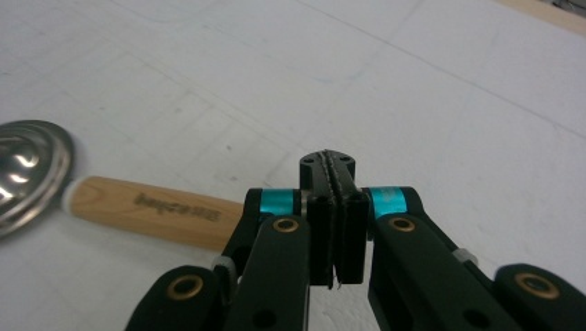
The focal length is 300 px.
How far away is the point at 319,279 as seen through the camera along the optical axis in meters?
0.08

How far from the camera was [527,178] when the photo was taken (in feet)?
0.54

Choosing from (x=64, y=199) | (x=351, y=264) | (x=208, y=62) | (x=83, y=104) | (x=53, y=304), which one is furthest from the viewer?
(x=208, y=62)

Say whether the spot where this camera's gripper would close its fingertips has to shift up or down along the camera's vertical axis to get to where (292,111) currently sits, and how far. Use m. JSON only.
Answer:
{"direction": "up", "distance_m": 0.042}

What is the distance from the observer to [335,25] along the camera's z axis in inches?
9.00

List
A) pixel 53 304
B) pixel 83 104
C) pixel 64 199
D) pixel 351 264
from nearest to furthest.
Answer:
1. pixel 351 264
2. pixel 53 304
3. pixel 64 199
4. pixel 83 104

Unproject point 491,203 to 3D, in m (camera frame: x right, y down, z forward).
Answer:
(0.104, 0.019, 0.155)

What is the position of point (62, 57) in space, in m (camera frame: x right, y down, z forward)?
(-0.150, -0.072, 0.195)

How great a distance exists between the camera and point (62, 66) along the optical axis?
7.52 inches

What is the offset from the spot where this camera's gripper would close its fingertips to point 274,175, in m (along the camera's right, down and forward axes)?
(-0.018, -0.003, 0.045)

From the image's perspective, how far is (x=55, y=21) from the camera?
0.701 feet

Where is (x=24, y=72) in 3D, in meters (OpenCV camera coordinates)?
(-0.167, -0.059, 0.186)

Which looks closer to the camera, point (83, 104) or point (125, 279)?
point (125, 279)

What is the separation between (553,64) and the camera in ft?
0.71

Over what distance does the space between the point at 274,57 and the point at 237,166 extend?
0.295ft

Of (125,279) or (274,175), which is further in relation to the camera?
(274,175)

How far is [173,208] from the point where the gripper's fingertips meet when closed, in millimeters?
63

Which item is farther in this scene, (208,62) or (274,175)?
(208,62)

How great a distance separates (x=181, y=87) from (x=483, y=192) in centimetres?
18.4

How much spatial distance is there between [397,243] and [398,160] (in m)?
0.11

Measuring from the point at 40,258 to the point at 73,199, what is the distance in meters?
0.03

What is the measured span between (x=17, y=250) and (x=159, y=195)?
0.07 meters

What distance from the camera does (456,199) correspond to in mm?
156

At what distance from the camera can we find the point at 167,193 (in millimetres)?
134

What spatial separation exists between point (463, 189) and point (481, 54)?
0.404 ft

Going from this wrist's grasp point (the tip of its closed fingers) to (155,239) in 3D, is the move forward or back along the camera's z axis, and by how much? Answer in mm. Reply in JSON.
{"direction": "forward", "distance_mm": 25}

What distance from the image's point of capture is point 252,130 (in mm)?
172
